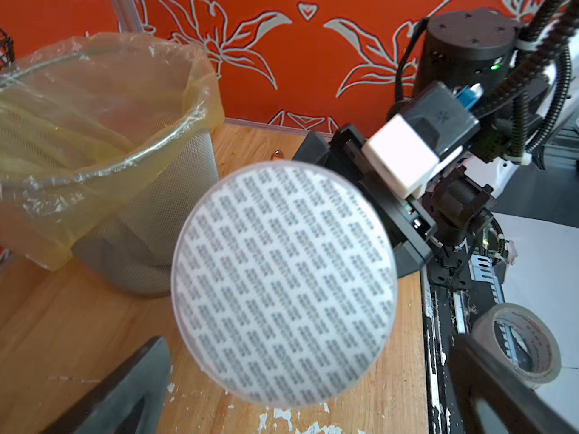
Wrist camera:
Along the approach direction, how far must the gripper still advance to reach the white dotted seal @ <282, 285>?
24 millimetres
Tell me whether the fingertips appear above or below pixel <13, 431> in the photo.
above
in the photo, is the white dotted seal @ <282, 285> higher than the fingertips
yes
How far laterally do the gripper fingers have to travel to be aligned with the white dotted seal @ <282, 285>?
10 millimetres to the left
